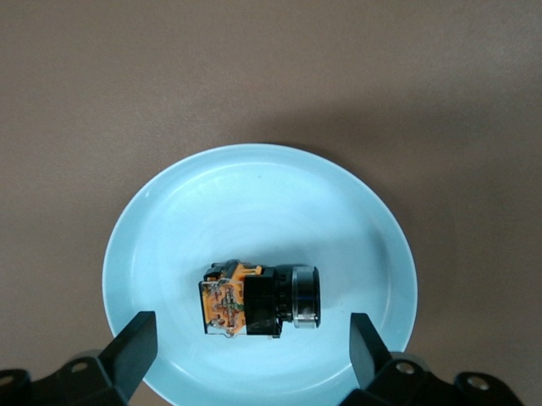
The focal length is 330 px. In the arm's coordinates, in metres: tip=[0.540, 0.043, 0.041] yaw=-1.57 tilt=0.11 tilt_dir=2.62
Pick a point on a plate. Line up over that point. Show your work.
Plate: pixel (255, 182)
Spot straight below the gripper: (256, 315)
Error right in the picture ≈ -0.001 m
Error up in the picture ≈ 0.070 m
Picture right, in the arm's axes = (cos(yaw), sin(yaw)) = (cos(-1.57), sin(-1.57)) = (0.001, -1.000)
Picture up, in the arm's axes = (-sin(yaw), cos(yaw)) = (1.000, 0.001)
Move = error right * picture right + error up * picture up = -0.001 * (0.001, -1.000) + 0.070 * (1.000, 0.001) = (0.070, 0.001) m
Target = tip + move = (0.540, 0.043) + (0.070, 0.001) = (0.610, 0.044) m
Length of the move = sqrt(0.070^2 + 0.001^2) = 0.070 m
Lined up before the move (within 0.02 m)? 0.070 >= 0.02, so no
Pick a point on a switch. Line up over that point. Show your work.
Switch: pixel (257, 300)
Spot straight below the gripper: (256, 315)
Error right in the picture ≈ 0.001 m
Error up in the picture ≈ 0.009 m
Picture right, in the arm's axes = (cos(yaw), sin(yaw)) = (cos(-1.57), sin(-1.57)) = (0.001, -1.000)
Picture up, in the arm's axes = (-sin(yaw), cos(yaw)) = (1.000, 0.001)
Move = error right * picture right + error up * picture up = 0.001 * (0.001, -1.000) + 0.009 * (1.000, 0.001) = (0.009, -0.001) m
Target = tip + move = (0.540, 0.043) + (0.009, -0.001) = (0.549, 0.042) m
Length of the move = sqrt(0.009^2 + (-0.001)^2) = 0.009 m
Lined up before the move (within 0.02 m)? 0.009 < 0.02, so yes
